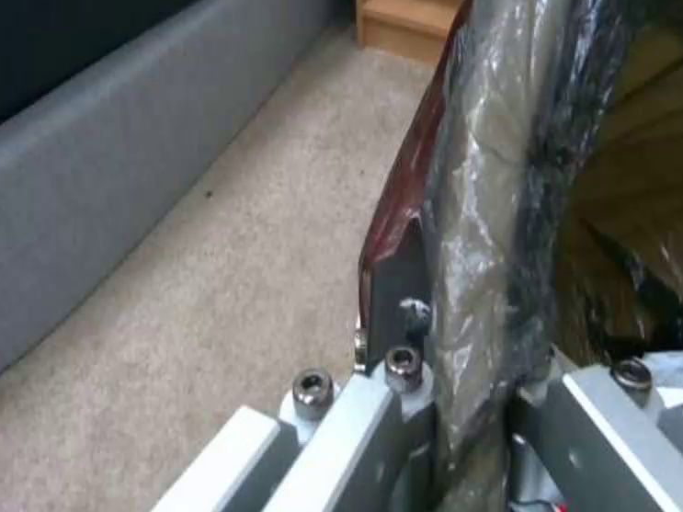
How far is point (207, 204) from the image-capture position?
676mm

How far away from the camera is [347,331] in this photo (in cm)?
53.7

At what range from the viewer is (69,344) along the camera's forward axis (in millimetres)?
556

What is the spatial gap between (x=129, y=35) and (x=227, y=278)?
0.248 meters

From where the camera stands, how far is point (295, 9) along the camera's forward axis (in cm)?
81.8

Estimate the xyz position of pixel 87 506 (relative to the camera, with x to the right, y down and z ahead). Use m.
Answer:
(-0.241, 0.179, 0.449)

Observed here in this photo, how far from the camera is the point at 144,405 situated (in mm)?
502

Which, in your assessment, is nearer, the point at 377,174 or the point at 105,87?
the point at 105,87

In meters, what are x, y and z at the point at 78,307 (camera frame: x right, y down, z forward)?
(-0.326, 0.048, 0.585)

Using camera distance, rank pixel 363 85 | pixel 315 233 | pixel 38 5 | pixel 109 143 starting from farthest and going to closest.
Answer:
pixel 363 85, pixel 315 233, pixel 109 143, pixel 38 5

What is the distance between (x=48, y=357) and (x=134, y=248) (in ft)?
0.457

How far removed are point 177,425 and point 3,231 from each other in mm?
229

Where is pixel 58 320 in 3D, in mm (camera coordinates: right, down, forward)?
(-340, 58, 568)

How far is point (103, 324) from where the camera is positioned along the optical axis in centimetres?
56.8

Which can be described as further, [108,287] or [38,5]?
[108,287]

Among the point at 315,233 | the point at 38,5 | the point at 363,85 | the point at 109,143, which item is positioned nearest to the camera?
the point at 38,5

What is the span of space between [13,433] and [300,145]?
1.510 ft

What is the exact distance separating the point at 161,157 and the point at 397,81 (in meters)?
0.435

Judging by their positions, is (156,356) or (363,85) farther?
(363,85)

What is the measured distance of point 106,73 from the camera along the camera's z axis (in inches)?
20.71

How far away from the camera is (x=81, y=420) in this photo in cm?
50.0

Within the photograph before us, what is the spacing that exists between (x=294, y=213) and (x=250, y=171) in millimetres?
109

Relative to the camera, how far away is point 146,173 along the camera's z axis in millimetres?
602
